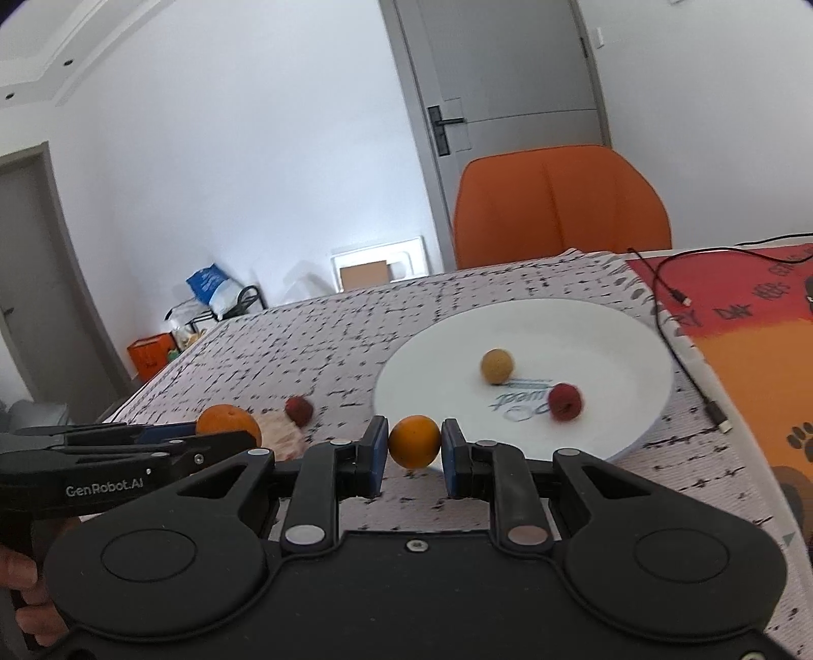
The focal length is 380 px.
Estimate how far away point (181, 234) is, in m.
1.859
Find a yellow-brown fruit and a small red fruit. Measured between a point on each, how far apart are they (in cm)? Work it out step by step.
Yellow-brown fruit: pixel (497, 366), depth ≈ 28.3 cm
Small red fruit: pixel (564, 401), depth ≈ 22.6 cm
Difference across the image ≈ 3.8 cm
Depth difference = 28.3 - 22.6 = 5.7 cm
Total distance = √(difference across the image² + depth difference²) = √(3.8² + 5.7²) = 6.9 cm
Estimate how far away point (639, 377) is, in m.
0.221
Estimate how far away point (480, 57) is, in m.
1.317
